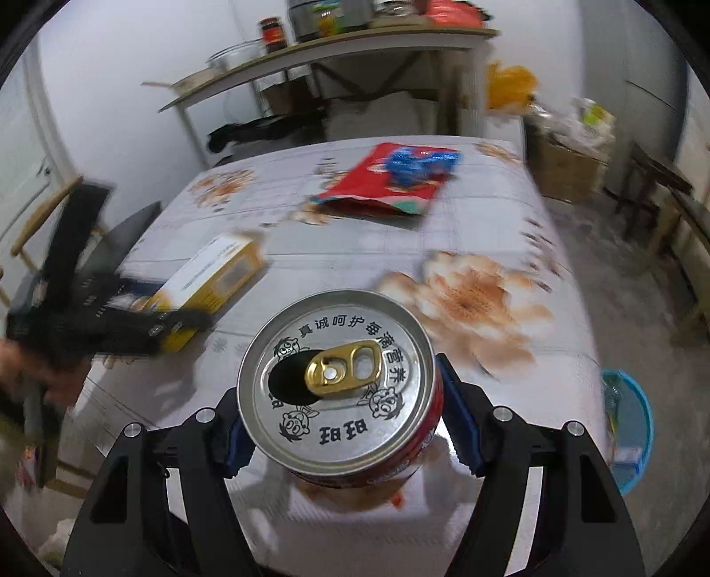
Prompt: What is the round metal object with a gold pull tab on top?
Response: It is a drink can that has been opened.

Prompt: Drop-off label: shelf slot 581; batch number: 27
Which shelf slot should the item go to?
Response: It should go to shelf slot 581.

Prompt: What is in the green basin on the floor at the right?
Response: The basin is blue, not green, and there seem to be a few small items in it.

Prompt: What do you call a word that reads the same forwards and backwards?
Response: A palindrome

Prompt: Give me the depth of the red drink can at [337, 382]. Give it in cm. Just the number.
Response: 8.0

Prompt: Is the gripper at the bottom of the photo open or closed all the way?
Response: It is partly open, with its jaws on either side of a can.

